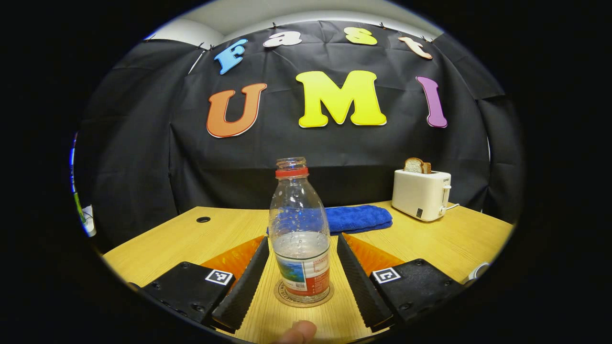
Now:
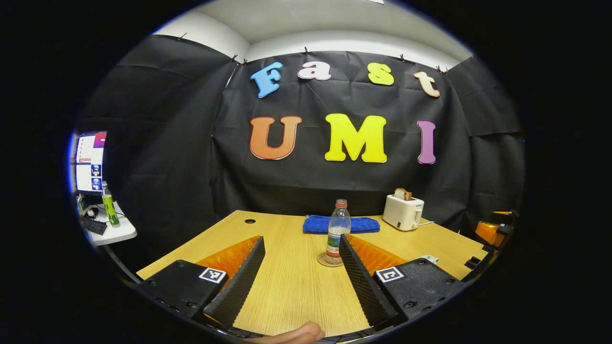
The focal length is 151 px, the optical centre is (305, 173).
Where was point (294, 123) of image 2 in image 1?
[257, 90]
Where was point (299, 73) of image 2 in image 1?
[265, 43]
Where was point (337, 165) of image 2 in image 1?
[318, 133]
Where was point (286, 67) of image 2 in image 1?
[252, 42]
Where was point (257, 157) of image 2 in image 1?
[214, 136]
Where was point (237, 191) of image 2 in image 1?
[198, 182]
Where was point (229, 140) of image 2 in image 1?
[186, 124]
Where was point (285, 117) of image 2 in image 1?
[247, 86]
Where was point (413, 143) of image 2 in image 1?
[417, 100]
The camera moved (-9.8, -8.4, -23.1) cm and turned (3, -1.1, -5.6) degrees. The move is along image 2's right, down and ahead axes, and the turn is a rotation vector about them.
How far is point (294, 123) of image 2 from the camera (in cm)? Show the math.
Same point in image 1: (257, 90)
Lens distortion: too large to triangulate
Depth ≈ 80.6 cm
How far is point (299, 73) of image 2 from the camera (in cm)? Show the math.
Same point in image 1: (265, 43)
Lens distortion: too large to triangulate
Depth ≈ 80.7 cm
